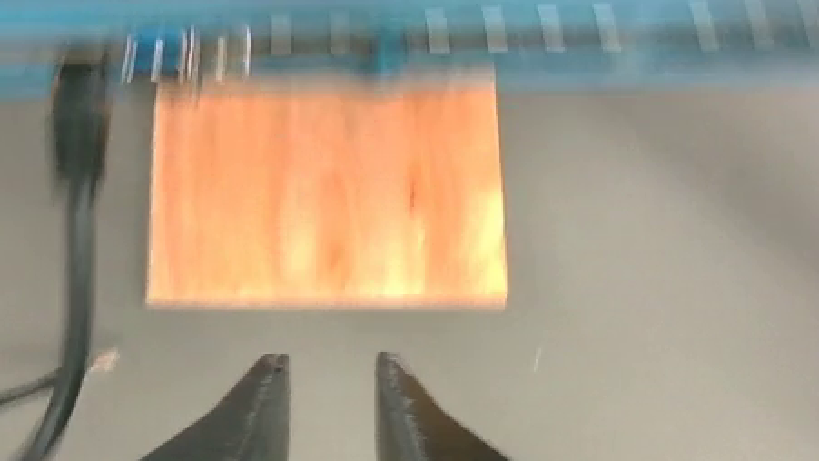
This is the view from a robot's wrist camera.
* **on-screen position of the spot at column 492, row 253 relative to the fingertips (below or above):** above
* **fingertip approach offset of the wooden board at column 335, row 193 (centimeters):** 25.0
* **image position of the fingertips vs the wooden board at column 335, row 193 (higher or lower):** lower
